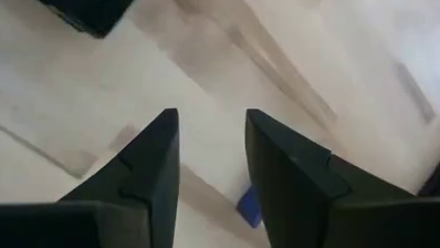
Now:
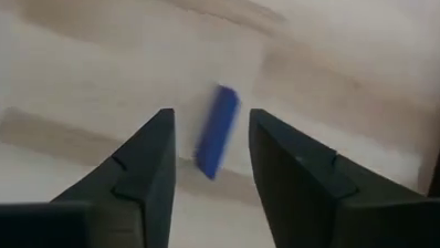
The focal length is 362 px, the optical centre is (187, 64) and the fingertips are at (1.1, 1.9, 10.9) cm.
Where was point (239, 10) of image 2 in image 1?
[313, 104]
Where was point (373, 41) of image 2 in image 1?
[379, 153]
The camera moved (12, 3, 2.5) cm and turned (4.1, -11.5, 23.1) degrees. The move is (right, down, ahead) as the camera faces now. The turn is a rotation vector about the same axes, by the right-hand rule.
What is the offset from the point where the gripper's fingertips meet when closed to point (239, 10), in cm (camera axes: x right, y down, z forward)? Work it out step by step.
In image 1: (313, 104)
Lens distortion: small
Corrected for the turn = (313, 104) rotated by (-4.1, 11.5, -23.1) degrees = (413, 61)
Disparity in x = 413 − 239 = 174 px
Pixels from centre = 413 − 187 = 226 px
Depth = (focal length × move right − pixels from centre × move ahead) ÷ disparity = (362 × 12 − 226 × 2.5) ÷ 174 = (4344 − 565) ÷ 174 = 3779 ÷ 174 = 21.7 cm
Right of the camera = (x − centre x) × depth ÷ focal length = (239 − 187) × 21.7 ÷ 362 = 3.1 cm
Down from the camera = (y − centre y) × depth ÷ focal length = (10 − 64) × 21.7 ÷ 362 = -3.2 cm
From the fingertips = (right, down, depth) − fingertips = (3.1, -3.2, 21.7) − (1.1, 1.9, 10.9) = (2.0, -5.1, 10.8) cm
Between the fingers? no
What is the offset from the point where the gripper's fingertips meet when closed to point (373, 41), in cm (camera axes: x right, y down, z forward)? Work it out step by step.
In image 1: (379, 153)
Lens distortion: small
Corrected for the turn = (379, 153) rotated by (-4.1, 11.5, -23.1) degrees = (517, 83)
Disparity in x = 517 − 373 = 144 px
Pixels from centre = 517 − 187 = 330 px
Depth = (focal length × move right − pixels from centre × move ahead) ÷ disparity = (362 × 12 − 330 × 2.5) ÷ 144 = (4344 − 825) ÷ 144 = 3519 ÷ 144 = 24.4 cm
Right of the camera = (x − centre x) × depth ÷ focal length = (373 − 187) × 24.4 ÷ 362 = 12.5 cm
Down from the camera = (y − centre y) × depth ÷ focal length = (41 − 64) × 24.4 ÷ 362 = -1.6 cm
From the fingertips = (right, down, depth) − fingertips = (12.5, -1.6, 24.4) − (1.1, 1.9, 10.9) = (11.4, -3.5, 13.5) cm
Between the fingers? no
